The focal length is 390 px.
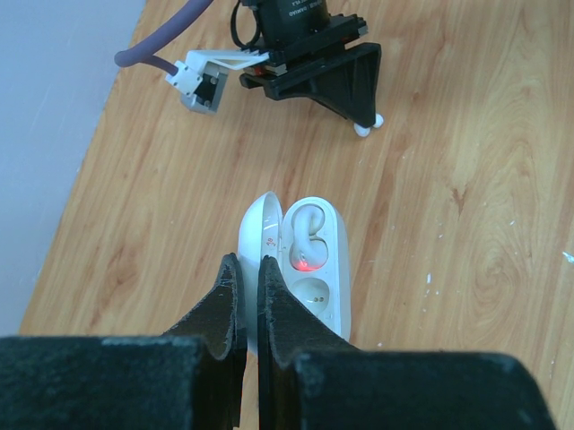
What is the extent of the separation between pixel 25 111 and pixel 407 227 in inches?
18.83

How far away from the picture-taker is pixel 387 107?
0.397 meters

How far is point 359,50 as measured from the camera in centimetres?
32.0

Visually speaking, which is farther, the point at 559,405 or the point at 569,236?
the point at 569,236

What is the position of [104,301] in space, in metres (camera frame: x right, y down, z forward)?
(-0.228, 0.108, 0.465)

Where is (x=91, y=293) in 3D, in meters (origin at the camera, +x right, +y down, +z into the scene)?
(-0.250, 0.101, 0.476)

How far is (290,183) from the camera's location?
0.415 metres

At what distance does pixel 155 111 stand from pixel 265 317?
1.626ft

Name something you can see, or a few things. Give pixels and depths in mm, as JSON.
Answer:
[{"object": "charging case", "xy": [326, 301], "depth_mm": 146}]

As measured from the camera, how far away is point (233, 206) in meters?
0.432

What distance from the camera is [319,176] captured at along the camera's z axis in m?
0.404

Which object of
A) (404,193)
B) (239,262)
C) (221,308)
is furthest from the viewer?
(404,193)

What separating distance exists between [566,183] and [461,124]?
0.313 ft

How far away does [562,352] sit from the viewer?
11.53 inches

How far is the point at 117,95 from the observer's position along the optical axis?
563mm

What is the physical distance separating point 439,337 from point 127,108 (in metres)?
0.489

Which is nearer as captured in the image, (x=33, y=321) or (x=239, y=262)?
(x=239, y=262)

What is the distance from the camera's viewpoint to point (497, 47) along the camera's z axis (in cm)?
37.3
